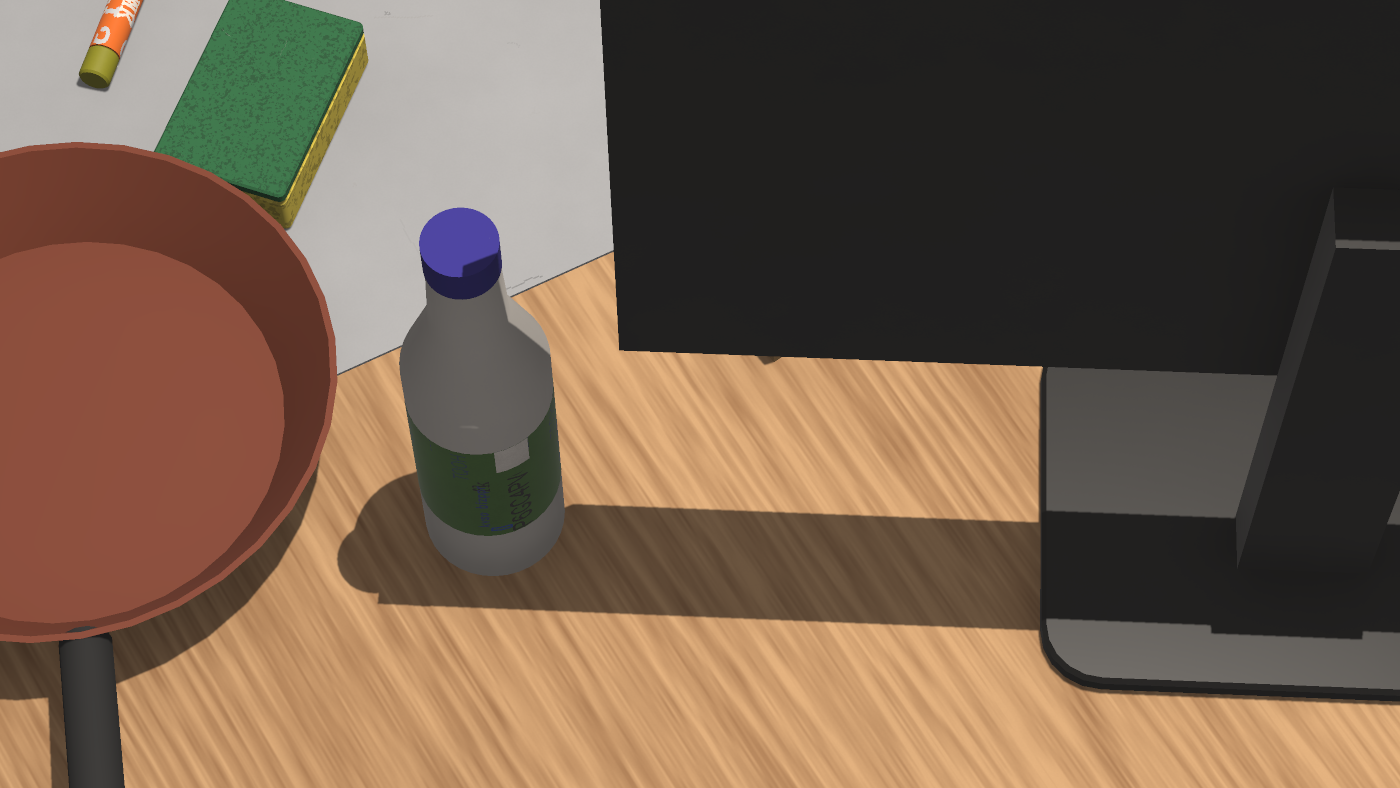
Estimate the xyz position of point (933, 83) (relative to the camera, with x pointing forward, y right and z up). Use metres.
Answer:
(1.210, 0.081, 0.107)

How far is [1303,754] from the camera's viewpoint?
1454 millimetres

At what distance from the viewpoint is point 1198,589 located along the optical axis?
4.851ft

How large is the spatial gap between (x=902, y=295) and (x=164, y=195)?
0.377 m

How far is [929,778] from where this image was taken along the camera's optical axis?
1.450 meters

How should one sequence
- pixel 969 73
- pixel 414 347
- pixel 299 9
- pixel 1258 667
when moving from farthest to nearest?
pixel 299 9, pixel 1258 667, pixel 414 347, pixel 969 73

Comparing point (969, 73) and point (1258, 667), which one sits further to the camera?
point (1258, 667)

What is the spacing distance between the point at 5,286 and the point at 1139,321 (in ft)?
1.703

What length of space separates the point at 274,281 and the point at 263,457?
0.078 meters

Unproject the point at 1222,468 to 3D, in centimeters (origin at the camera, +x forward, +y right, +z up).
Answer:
(150.5, 22.4, -3.2)

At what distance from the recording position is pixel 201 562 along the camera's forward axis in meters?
1.492

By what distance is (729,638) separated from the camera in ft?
4.856

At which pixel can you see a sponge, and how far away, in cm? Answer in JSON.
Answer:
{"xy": [268, 99], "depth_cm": 156.9}

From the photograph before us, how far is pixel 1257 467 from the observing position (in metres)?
1.431

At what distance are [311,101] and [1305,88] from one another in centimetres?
52.9

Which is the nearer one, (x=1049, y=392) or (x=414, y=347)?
(x=414, y=347)

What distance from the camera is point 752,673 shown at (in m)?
1.473

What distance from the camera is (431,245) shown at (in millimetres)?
1303
